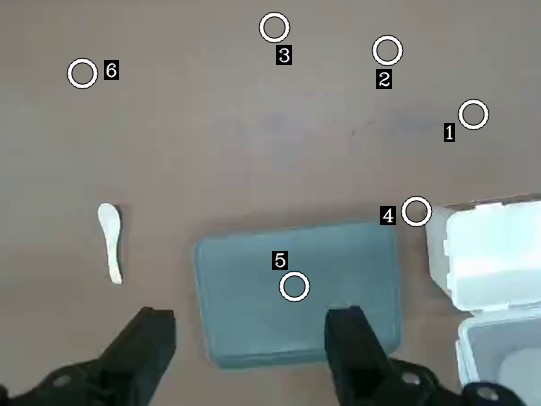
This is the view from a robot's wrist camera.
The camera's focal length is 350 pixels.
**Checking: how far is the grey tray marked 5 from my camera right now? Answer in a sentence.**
It's roughly 619 mm from the lens.

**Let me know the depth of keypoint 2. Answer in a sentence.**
I'd estimate 565 mm.

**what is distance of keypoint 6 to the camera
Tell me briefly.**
Maybe 594 mm.

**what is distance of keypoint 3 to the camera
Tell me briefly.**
Roughly 569 mm.

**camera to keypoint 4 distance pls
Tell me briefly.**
Approximately 597 mm.

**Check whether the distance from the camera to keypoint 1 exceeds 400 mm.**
yes

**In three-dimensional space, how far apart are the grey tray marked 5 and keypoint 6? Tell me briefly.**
Around 512 mm, point to point.

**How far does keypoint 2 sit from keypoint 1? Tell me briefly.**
Just about 176 mm.

